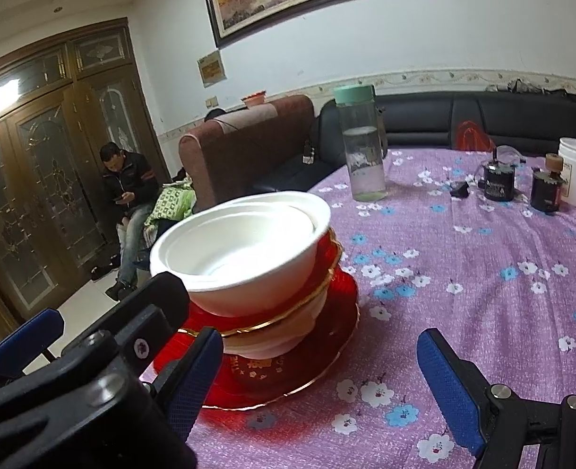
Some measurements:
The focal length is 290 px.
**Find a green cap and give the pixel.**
(x=354, y=95)

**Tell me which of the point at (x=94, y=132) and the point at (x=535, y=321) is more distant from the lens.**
point at (x=94, y=132)

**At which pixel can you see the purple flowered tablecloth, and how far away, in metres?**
(x=513, y=303), 0.221 m

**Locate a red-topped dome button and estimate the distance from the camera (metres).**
Can't see any red-topped dome button

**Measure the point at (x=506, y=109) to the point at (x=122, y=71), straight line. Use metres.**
3.538

